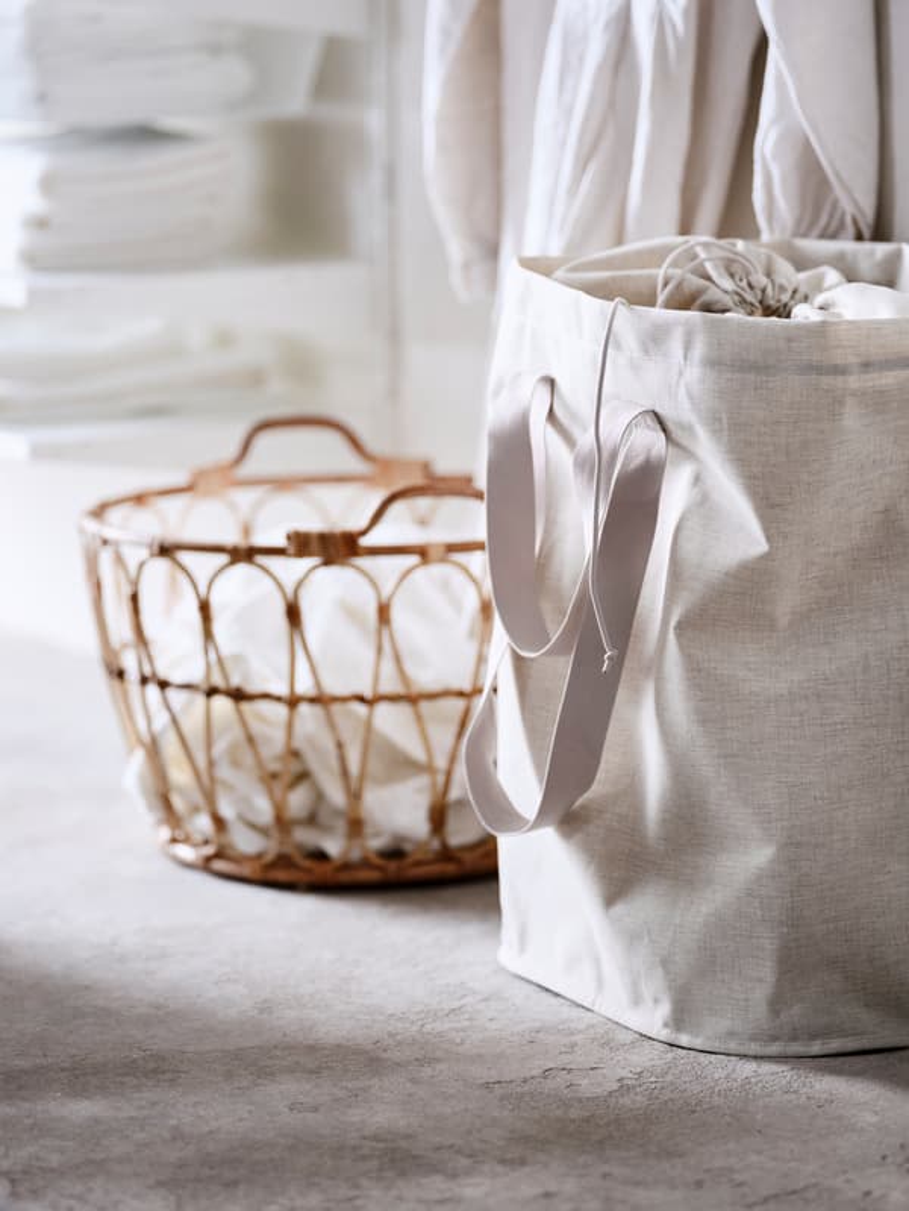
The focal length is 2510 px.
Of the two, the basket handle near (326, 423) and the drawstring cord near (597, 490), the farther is the basket handle.
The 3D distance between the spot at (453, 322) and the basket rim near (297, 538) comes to 0.91 m.
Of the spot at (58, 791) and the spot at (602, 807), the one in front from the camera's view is the spot at (602, 807).
